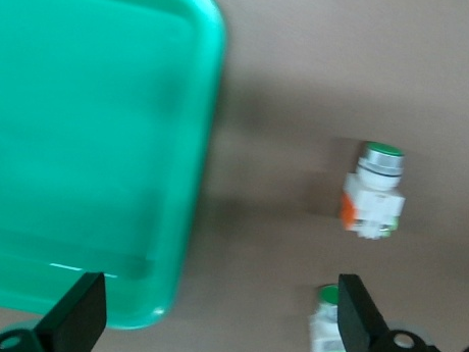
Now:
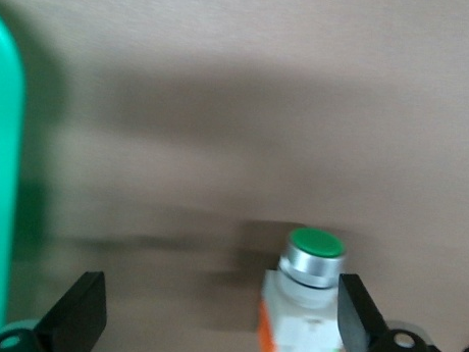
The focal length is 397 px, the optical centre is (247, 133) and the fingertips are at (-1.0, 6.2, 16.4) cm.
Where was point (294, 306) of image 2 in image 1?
[369, 186]
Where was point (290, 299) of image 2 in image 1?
[365, 184]
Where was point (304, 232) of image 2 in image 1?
[376, 144]
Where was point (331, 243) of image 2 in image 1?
[395, 149]
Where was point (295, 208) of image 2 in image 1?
[370, 132]
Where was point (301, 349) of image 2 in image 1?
[372, 213]
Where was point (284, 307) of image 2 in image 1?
[362, 187]
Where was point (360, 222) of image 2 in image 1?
[414, 143]
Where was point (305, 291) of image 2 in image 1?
[376, 177]
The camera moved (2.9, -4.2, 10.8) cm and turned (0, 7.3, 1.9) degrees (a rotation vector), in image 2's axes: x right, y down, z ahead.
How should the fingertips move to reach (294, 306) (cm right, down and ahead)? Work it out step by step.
Same point in image 1: (369, 186)
Lens distortion: small
Corrected for the turn = (369, 186) rotated by (0, -7.3, -1.9) degrees = (317, 181)
Shift in y = 181 - 306 = -125 px
Pixels from centre = 181 - 133 = 48 px
Depth = (focal length * move down - pixels from centre * move ahead) / shift = (397 * (-4.2) - 48 * 10.8) / (-125) = (-1667.4 - 518.4) / (-125) = -2185.8 / (-125) = 17.5 cm
Right of the camera = (x - centre x) * depth / focal length = (294 - 247) * 17.5 / 397 = 2.1 cm
Down from the camera = (y - centre y) * depth / focal length = (306 - 133) * 17.5 / 397 = 7.6 cm
From the fingertips = (right, down, depth) - fingertips = (2.1, 7.6, 17.5) - (-1.0, 6.2, 16.4) = (3.1, 1.4, 1.1) cm
Between the fingers? maybe
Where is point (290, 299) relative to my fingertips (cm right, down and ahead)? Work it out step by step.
Same point in image 1: (365, 184)
Lens distortion: small
Corrected for the turn = (365, 184) rotated by (0, -7.3, -1.9) degrees = (313, 180)
Shift in y = 180 - 299 = -119 px
Pixels from centre = 180 - 133 = 47 px
Depth = (focal length * move down - pixels from centre * move ahead) / shift = (397 * (-4.2) - 47 * 10.8) / (-119) = (-1667.4 - 507.6) / (-119) = -2175 / (-119) = 18.3 cm
Right of the camera = (x - centre x) * depth / focal length = (290 - 247) * 18.3 / 397 = 2.0 cm
Down from the camera = (y - centre y) * depth / focal length = (299 - 133) * 18.3 / 397 = 7.7 cm
From the fingertips = (right, down, depth) - fingertips = (2.0, 7.7, 18.3) - (-1.0, 6.2, 16.4) = (3.0, 1.5, 1.9) cm
Between the fingers? no
